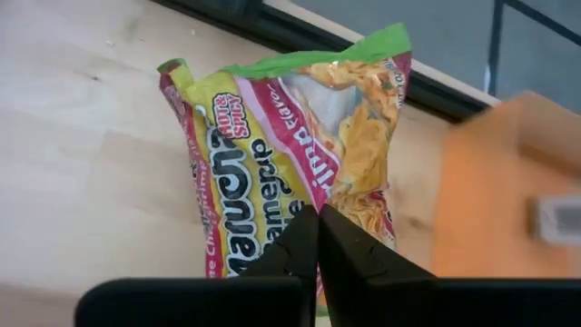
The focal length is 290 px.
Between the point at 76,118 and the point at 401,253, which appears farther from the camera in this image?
the point at 401,253

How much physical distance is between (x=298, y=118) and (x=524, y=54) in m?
1.781

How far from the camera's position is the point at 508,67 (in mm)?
1345

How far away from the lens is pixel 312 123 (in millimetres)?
112

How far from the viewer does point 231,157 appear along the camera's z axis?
112 millimetres

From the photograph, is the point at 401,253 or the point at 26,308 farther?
the point at 401,253

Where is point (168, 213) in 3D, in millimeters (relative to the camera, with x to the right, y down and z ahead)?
(-79, 30, 187)

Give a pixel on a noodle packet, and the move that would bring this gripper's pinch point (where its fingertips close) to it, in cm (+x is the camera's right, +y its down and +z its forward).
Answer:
(300, 136), offset (-0.7, -3.0, 0.1)

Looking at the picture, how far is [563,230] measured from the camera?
25.6 cm

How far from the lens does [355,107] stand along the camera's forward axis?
0.117 metres

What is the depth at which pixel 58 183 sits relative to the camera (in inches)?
6.75

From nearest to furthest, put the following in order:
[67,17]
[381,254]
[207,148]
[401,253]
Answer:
[381,254] < [207,148] < [67,17] < [401,253]

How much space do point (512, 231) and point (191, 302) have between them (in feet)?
1.073

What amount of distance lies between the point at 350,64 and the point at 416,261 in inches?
7.23

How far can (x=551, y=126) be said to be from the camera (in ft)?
0.808

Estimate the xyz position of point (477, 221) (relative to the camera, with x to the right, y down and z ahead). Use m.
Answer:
(0.138, 0.041, 0.216)

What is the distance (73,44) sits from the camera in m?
0.185

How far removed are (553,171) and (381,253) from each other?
1.117 feet
